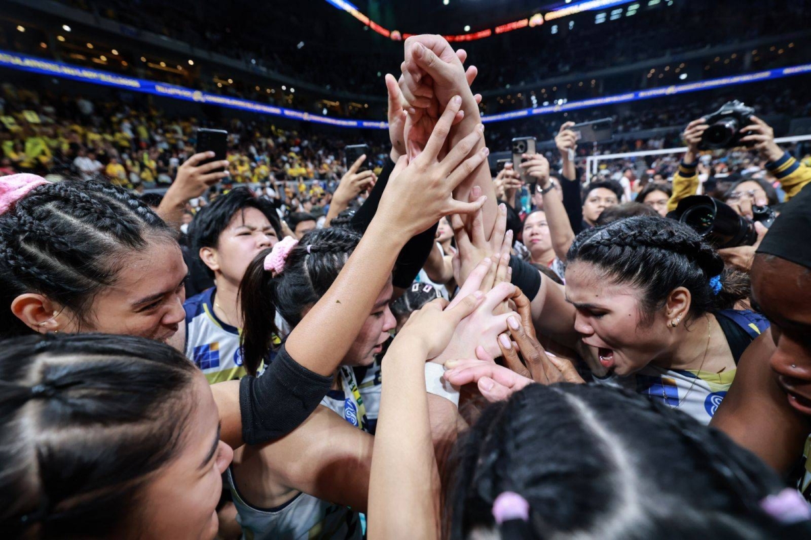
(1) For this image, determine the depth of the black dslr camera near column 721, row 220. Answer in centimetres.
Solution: roughly 93.5 centimetres
